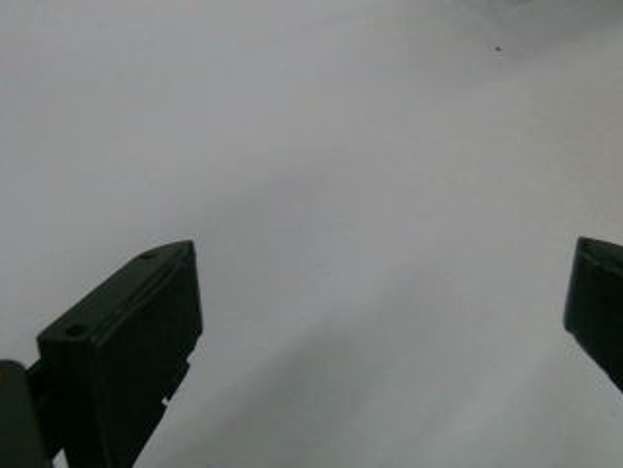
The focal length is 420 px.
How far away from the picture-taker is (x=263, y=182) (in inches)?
7.50

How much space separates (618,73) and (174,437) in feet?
1.00

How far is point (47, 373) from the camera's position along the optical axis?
0.209ft

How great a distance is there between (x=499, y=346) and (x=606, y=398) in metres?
0.04

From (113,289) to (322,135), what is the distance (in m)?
0.15

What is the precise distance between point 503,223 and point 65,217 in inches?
7.19

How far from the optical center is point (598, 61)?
9.98 inches

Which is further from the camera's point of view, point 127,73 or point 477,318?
point 127,73

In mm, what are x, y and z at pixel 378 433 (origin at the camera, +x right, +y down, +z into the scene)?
(21, 62, 129)

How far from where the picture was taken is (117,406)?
0.220 feet

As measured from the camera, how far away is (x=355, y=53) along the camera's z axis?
0.25 meters

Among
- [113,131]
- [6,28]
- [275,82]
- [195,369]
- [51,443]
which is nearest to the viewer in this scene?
[51,443]

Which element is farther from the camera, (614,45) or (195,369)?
(614,45)

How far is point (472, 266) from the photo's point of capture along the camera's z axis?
16.5cm

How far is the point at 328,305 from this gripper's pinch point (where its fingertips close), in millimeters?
47

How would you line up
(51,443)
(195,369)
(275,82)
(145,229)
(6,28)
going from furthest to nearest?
(6,28), (275,82), (145,229), (195,369), (51,443)

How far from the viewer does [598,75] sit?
245mm

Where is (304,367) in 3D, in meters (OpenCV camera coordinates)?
(-0.002, 0.045, 0.141)

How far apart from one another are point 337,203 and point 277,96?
0.263 ft

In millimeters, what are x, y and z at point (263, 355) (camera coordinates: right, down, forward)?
(-16, 41, 144)

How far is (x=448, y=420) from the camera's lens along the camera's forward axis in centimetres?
13.1

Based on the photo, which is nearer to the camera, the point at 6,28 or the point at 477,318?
the point at 477,318

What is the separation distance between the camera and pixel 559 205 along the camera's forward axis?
183mm

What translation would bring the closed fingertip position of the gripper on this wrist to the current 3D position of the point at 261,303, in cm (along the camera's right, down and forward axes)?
(-3.5, 1.8, 4.3)

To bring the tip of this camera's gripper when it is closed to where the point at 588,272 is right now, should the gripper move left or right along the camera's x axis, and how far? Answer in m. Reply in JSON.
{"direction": "right", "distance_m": 0.038}

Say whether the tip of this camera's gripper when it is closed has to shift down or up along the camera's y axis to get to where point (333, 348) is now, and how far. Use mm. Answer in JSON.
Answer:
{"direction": "down", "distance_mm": 32}

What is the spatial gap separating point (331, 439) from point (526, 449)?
60 mm
